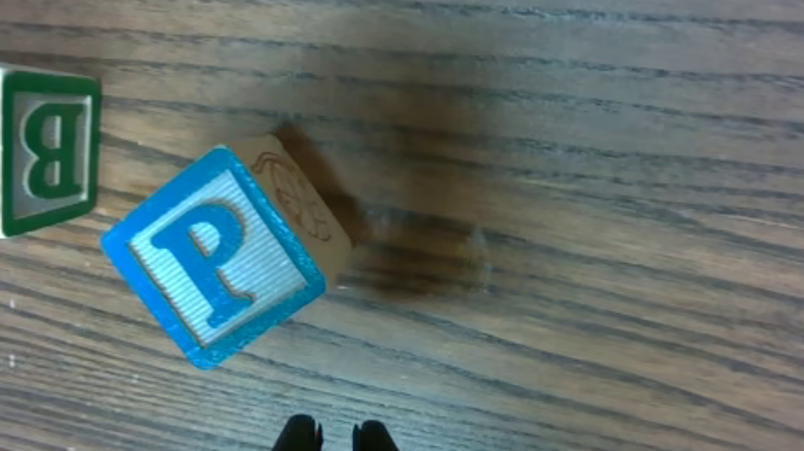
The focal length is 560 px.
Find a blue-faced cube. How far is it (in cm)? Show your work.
Position in the image: (227, 251)
Opposite edges: (176, 176), (283, 318)
Span in pixels = sqrt((283 - 176)^2 + (318 - 176)^2) = 178 px
Real span: about 2.9 cm
Distance = focal length * real span / span in pixels = 560 * 2.9 / 178 = 9.1 cm
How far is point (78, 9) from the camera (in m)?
0.117
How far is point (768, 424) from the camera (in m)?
0.118
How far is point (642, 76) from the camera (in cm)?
10.6
